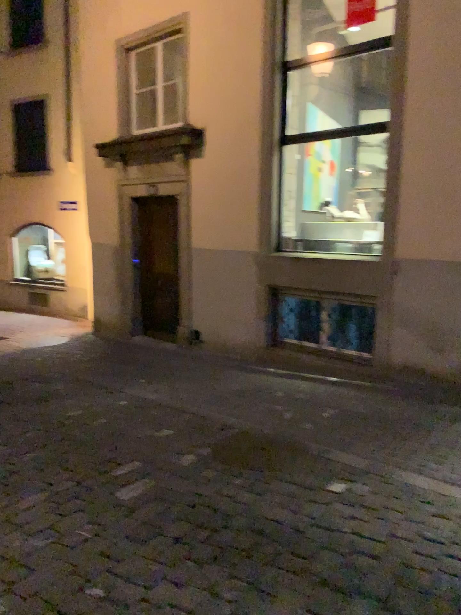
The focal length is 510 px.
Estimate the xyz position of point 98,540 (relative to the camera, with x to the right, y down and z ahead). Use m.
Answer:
(-0.65, 1.19, 2.53)

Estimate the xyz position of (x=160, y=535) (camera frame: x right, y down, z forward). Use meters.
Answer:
(-0.35, 1.18, 2.57)

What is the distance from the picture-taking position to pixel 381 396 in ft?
15.9

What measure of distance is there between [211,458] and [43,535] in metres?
1.28

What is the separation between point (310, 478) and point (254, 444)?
683 mm

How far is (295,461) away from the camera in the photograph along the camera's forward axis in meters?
3.50

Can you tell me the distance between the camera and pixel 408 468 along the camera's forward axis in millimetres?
3350

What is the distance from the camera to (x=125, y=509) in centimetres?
284

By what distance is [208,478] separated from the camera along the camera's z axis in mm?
3256

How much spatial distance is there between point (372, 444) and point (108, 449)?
1947mm

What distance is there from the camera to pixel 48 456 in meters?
3.64

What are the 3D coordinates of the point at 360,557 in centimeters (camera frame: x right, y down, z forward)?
(60, 118, 234)

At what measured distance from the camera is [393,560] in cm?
232

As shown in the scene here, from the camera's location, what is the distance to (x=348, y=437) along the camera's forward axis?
3910 millimetres

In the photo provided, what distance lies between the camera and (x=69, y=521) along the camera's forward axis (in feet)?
8.91
